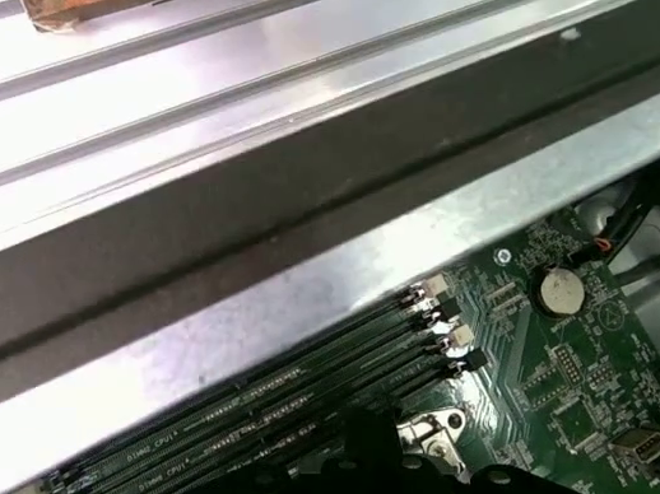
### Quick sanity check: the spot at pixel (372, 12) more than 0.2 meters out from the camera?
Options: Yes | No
Yes

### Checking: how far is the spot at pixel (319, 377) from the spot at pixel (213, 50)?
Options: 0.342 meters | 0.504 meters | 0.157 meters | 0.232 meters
0.157 meters

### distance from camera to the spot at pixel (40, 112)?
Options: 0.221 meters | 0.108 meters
0.221 meters

